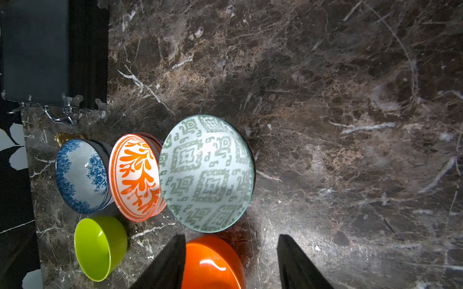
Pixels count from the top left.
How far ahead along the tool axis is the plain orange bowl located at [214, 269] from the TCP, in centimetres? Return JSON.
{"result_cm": 8.5}
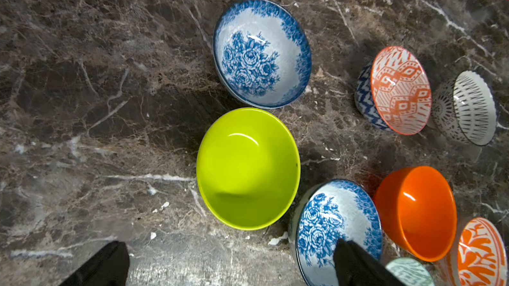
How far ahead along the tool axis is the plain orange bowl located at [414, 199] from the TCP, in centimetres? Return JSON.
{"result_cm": 17.9}
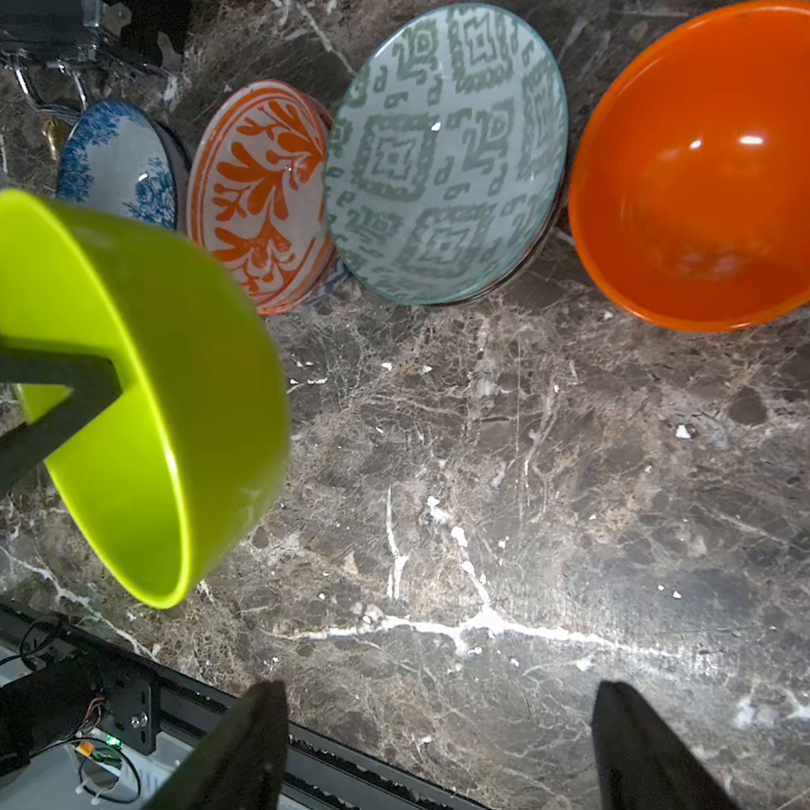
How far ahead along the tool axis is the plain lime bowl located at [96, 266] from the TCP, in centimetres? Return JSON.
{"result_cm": 6.8}
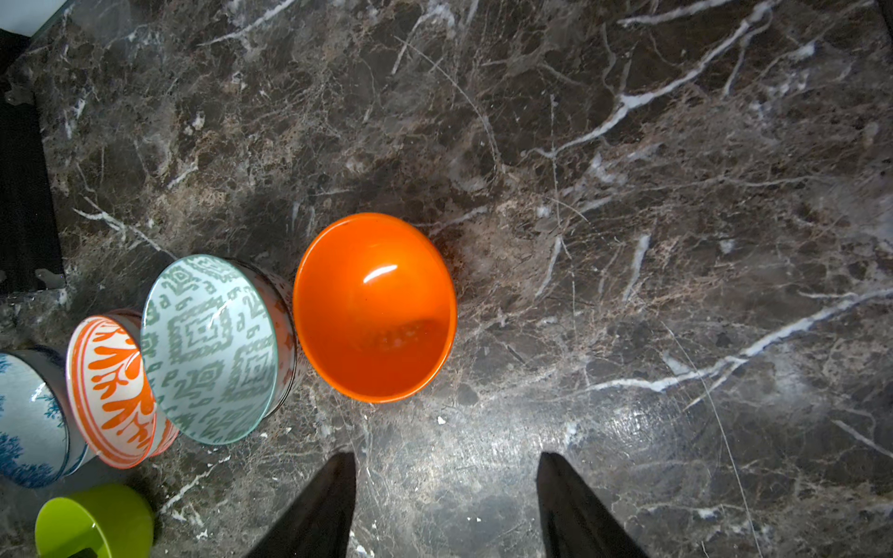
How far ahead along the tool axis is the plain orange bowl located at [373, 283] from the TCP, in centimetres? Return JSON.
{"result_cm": 15.0}
